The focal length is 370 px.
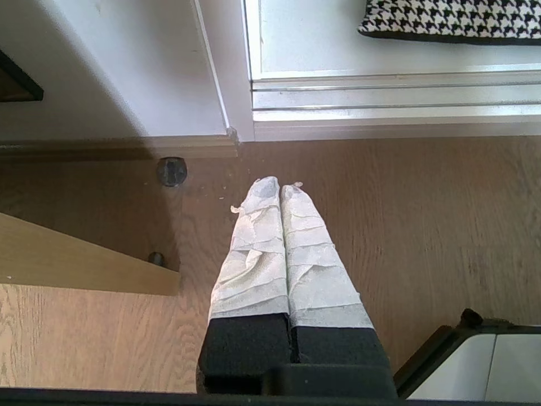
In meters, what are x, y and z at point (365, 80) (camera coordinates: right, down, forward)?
(0.180, -0.234, 0.721)

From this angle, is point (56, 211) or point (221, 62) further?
point (56, 211)

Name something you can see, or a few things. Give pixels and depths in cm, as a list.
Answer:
- dark round floor stop [172, 171]: 73.7 cm
- light wooden board [9, 242]: 22.4 cm
- door track [420, 93]: 71.2 cm

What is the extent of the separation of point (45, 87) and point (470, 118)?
0.723m

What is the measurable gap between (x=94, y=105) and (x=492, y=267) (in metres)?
0.749

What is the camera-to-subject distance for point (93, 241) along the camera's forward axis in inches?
27.71

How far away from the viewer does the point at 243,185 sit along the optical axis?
0.739 metres

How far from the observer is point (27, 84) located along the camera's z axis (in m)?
0.480

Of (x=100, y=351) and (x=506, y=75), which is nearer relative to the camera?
(x=100, y=351)

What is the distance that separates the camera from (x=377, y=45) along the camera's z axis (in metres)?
0.731

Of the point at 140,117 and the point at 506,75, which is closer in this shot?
the point at 140,117

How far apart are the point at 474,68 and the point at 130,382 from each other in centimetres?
86.5

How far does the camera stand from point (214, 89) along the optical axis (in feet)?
1.807

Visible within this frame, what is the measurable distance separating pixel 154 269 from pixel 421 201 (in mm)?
516

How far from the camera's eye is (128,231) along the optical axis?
70.9 cm

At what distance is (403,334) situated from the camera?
66.5 centimetres

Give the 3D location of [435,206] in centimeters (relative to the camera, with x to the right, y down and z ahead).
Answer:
(31.5, 0.7, 72.9)

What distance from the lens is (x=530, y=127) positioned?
745 mm
